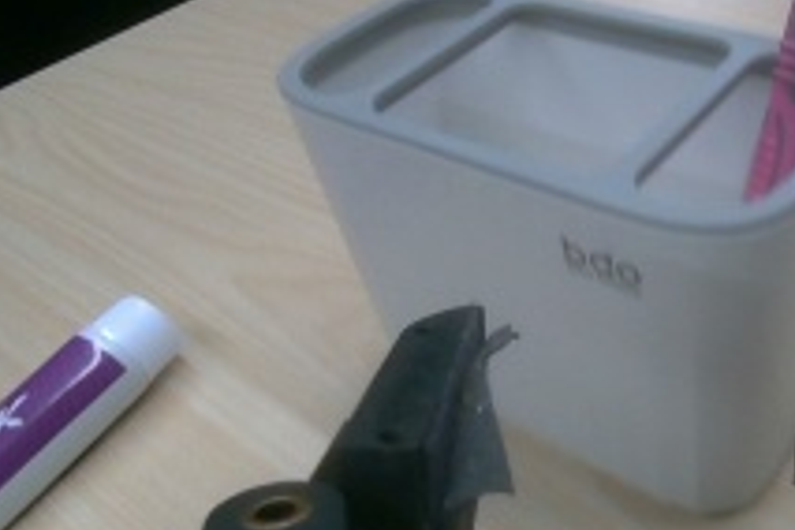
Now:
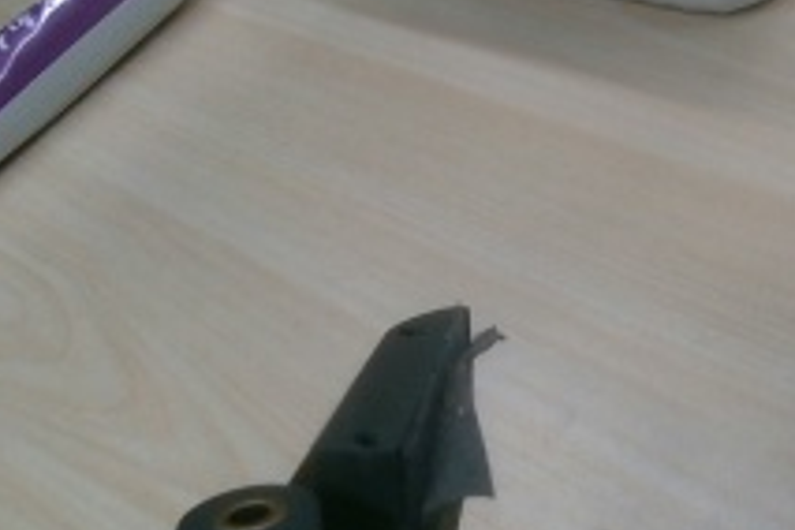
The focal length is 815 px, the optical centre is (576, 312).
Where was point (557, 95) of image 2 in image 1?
out of view
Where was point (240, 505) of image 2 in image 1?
on the gripper
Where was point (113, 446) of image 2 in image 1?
out of view
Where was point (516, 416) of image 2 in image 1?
out of view
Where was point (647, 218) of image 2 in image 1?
out of view
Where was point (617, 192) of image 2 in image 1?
out of view
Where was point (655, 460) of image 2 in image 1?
out of view
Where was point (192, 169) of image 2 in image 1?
out of view
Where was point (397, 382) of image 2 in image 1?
on the gripper
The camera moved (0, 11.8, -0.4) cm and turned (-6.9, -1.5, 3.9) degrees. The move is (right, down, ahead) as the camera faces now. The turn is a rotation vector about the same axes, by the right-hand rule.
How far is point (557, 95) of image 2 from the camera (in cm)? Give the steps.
In image 1: out of view, so can't triangulate
Depth by eye ≈ 23.9 cm
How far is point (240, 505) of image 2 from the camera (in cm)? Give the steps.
In image 1: it moves with the camera, so can't triangulate
Depth by eye ≈ 6.8 cm
